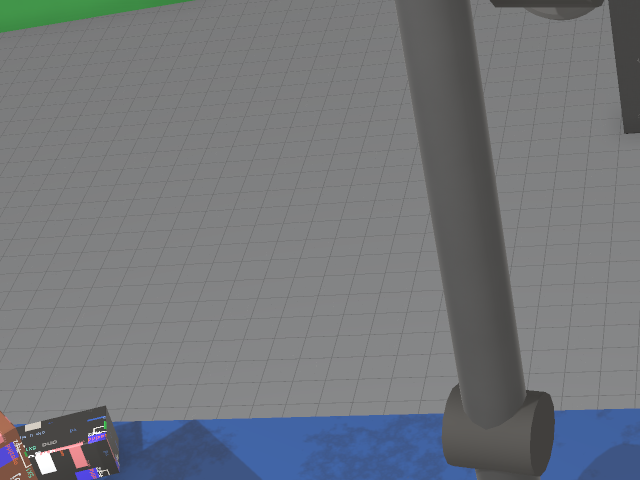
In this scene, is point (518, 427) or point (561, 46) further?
point (561, 46)

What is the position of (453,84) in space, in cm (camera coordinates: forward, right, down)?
(99.8, 8.1, -9.4)

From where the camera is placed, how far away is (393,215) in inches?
118.50

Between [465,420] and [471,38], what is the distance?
0.288 m

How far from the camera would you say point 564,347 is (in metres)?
2.616

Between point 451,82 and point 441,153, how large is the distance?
49 millimetres

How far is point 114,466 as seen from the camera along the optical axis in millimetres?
1388

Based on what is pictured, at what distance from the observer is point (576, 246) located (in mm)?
2821

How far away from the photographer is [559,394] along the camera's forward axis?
253.0 centimetres

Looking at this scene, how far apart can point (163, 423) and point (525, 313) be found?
1357 mm

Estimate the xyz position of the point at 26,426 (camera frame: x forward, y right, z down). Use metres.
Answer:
(1.404, -0.250, 0.159)

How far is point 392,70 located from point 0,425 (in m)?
2.466

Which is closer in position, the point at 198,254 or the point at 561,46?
the point at 198,254

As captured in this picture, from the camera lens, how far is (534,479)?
1.173 m

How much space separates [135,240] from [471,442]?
80.17 inches

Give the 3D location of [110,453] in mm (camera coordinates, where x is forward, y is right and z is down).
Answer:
(1379, -175, 179)

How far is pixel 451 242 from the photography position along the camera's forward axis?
105.9 centimetres

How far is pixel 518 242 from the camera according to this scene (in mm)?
2865

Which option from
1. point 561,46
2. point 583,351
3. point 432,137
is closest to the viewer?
point 432,137

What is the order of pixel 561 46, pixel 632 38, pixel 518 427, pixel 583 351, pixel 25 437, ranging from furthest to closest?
1. pixel 561 46
2. pixel 632 38
3. pixel 583 351
4. pixel 25 437
5. pixel 518 427

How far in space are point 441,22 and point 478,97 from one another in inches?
2.39

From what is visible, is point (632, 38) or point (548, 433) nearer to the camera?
point (548, 433)

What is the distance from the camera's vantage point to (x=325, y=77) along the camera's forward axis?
3471 mm
